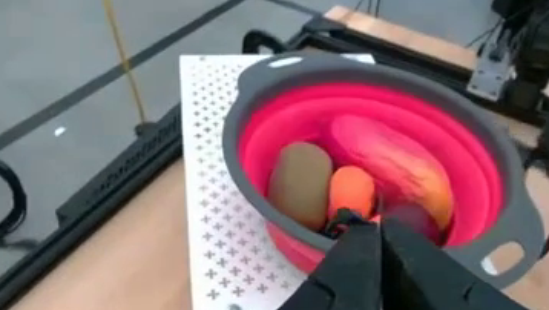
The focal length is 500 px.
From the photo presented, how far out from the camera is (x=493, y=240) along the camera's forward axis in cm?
26.7

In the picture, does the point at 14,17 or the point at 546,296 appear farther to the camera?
the point at 14,17

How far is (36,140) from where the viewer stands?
1883 mm

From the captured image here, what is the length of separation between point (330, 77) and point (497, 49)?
22.32 inches

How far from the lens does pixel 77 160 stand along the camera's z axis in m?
1.81

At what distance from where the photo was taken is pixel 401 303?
0.271 feet

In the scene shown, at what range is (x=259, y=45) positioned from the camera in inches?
31.77

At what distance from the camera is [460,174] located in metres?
0.36

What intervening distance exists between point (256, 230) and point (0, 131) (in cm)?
182.8

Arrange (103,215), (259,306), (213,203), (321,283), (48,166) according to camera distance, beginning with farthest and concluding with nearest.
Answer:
(48,166) > (103,215) > (213,203) > (259,306) > (321,283)

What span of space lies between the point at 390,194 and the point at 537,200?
366 mm

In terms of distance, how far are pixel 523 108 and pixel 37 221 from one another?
4.718ft

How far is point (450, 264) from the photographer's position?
7.8 centimetres

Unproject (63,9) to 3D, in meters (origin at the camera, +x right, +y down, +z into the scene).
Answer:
(-1.056, -0.734, 2.612)

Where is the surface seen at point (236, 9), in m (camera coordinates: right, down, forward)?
(-0.201, -0.804, 2.775)

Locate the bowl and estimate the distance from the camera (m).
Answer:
[370,164], 0.352 m

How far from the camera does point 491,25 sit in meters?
2.88

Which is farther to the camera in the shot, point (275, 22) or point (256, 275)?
point (275, 22)
